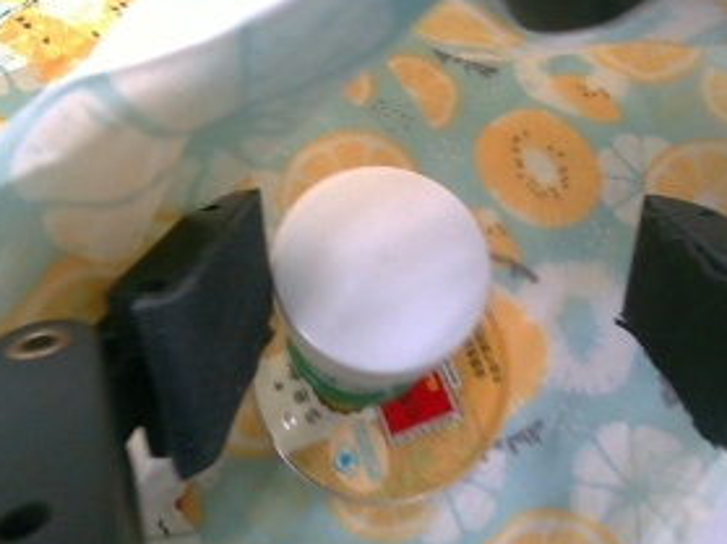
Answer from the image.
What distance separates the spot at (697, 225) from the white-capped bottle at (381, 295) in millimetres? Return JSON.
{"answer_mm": 55}

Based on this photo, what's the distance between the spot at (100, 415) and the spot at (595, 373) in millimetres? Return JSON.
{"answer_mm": 156}

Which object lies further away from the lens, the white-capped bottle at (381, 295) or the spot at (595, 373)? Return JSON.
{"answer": "spot at (595, 373)"}

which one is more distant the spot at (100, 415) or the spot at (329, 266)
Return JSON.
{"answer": "spot at (329, 266)"}

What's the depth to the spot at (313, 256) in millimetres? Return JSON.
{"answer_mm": 98}

